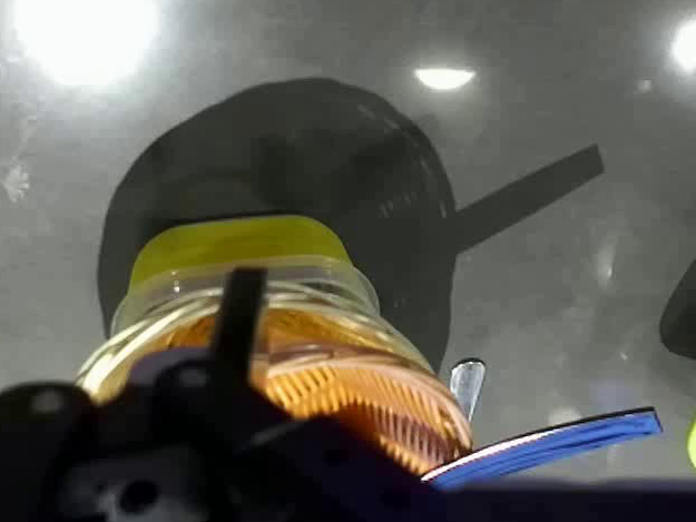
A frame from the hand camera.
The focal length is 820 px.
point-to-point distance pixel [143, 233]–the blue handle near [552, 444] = 21 cm
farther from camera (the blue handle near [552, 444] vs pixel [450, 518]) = the blue handle near [552, 444]
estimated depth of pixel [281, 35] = 35 cm
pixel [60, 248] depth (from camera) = 38 cm
